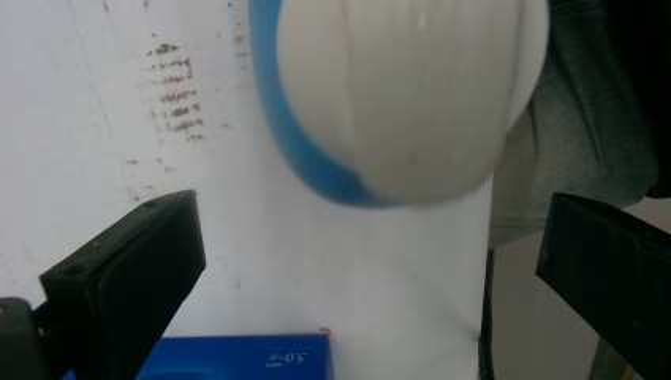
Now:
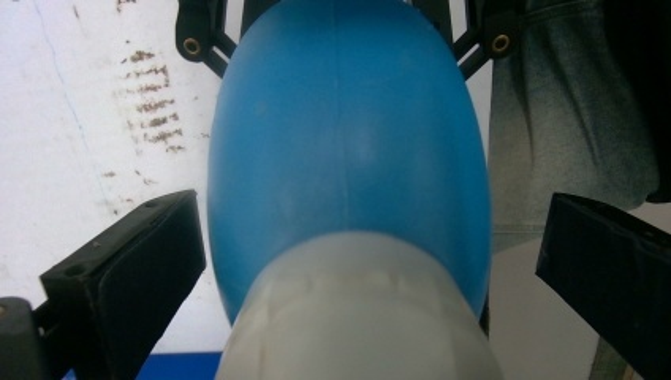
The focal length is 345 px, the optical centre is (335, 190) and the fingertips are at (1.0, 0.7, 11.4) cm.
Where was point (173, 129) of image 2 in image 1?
[194, 118]
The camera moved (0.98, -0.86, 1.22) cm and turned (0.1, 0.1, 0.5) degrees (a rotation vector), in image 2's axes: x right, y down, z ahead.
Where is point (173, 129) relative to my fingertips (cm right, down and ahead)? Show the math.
Match in image 1: (194, 118)
Lens distortion: small
Corrected for the turn = (194, 118) rotated by (-0.1, -0.1, -0.5) degrees = (193, 120)
Shift in x = 193 - 173 = 20 px
Pixels from centre = 193 - 335 = -142 px
Depth = (focal length × move right - pixels from centre × move ahead) / shift = (345 × 0.98 - (-142) × 1.22) / 20 = (338.1 - (-173.24)) / 20 = 511.34 / 20 = 25.6 cm
Right of the camera ≈ -12.2 cm
Down from the camera ≈ -4.6 cm
From the fingertips = (right, down, depth) - fingertips = (-12.2, -4.6, 25.6) - (1.0, 0.7, 11.4) = (-13.2, -5.3, 14.2) cm
Would the fingertips close on that exact spot? no
